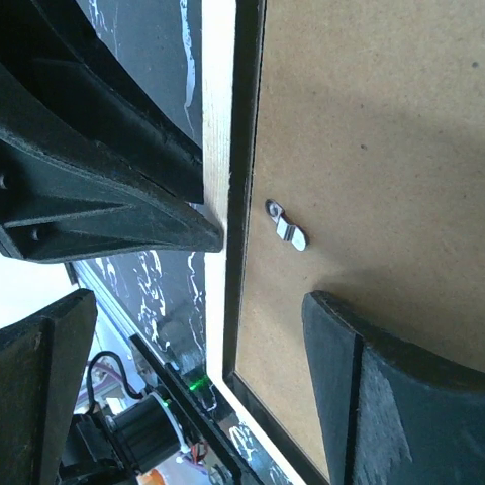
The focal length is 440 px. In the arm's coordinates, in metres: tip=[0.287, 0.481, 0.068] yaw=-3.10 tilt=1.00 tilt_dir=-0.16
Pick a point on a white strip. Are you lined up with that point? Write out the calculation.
White strip: pixel (220, 113)
Going straight down, the gripper lands at: (273, 261)
Gap right in the image ≈ -0.021 m
Gap up in the image ≈ 0.052 m
Image right, in the arm's axes = (cos(yaw), sin(yaw)) = (cos(-3.10), sin(-3.10)) = (-0.999, -0.042)
Image up, in the arm's axes = (-sin(yaw), cos(yaw)) = (0.042, -0.999)
Move = gap right × image right + gap up × image up = -0.021 × (-0.999, -0.042) + 0.052 × (0.042, -0.999) = (0.023, -0.051) m
Goal = tip + move = (0.287, 0.481) + (0.023, -0.051) = (0.310, 0.430) m
Length of the move = √(0.023² + (-0.051)²) = 0.056 m
Lined up (within 0.02 m)? 0.056 ≥ 0.02, so no
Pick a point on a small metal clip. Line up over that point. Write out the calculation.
Small metal clip: pixel (292, 234)
Going straight down, the gripper lands at: (273, 261)
Gap right in the image ≈ 0.009 m
Gap up in the image ≈ 0.019 m
Image right, in the arm's axes = (cos(yaw), sin(yaw)) = (cos(-3.10), sin(-3.10)) = (-0.999, -0.042)
Image up, in the arm's axes = (-sin(yaw), cos(yaw)) = (0.042, -0.999)
Move = gap right × image right + gap up × image up = 0.009 × (-0.999, -0.042) + 0.019 × (0.042, -0.999) = (-0.008, -0.019) m
Goal = tip + move = (0.287, 0.481) + (-0.008, -0.019) = (0.279, 0.462) m
Length of the move = √((-0.008)² + (-0.019)²) = 0.021 m
Lined up to begin with (within 0.02 m)? 0.021 ≥ 0.02, so no
